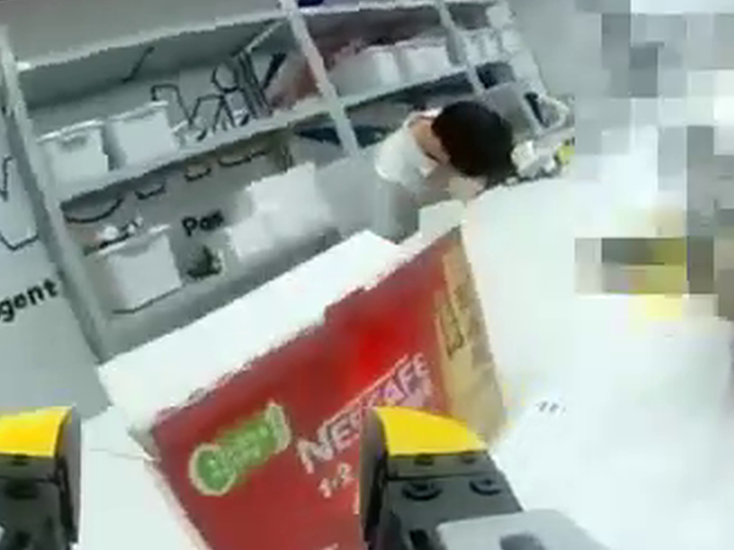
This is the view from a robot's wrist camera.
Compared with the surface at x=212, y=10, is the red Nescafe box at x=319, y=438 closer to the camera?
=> yes
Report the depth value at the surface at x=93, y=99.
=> The surface at x=93, y=99 lies at roughly 2.04m from the camera.
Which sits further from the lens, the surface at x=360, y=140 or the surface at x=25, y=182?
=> Between the surface at x=25, y=182 and the surface at x=360, y=140, the greater distance from the camera belongs to the surface at x=360, y=140.
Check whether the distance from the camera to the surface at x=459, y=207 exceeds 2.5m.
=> no
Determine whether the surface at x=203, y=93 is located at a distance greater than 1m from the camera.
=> yes
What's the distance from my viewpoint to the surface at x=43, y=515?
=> The surface at x=43, y=515 has a depth from the camera of 0.06m.
